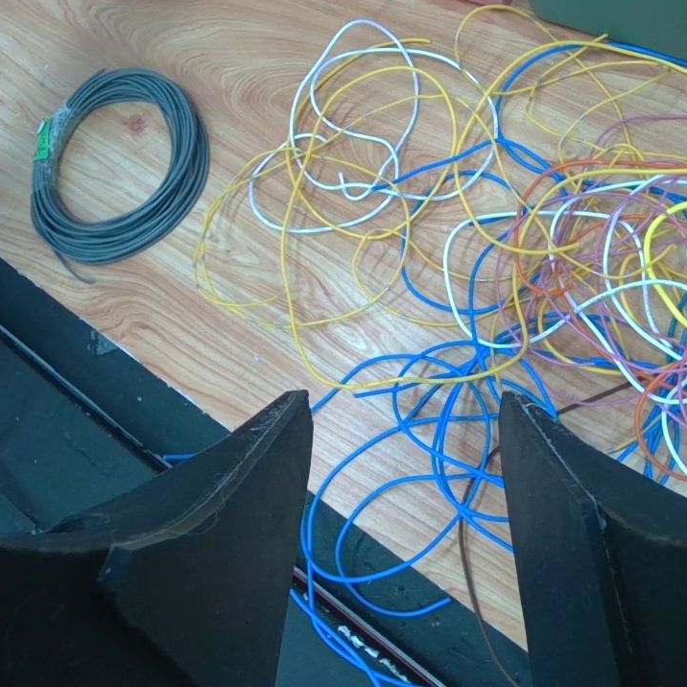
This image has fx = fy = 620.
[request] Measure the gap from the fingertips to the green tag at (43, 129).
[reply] 14.0 inches
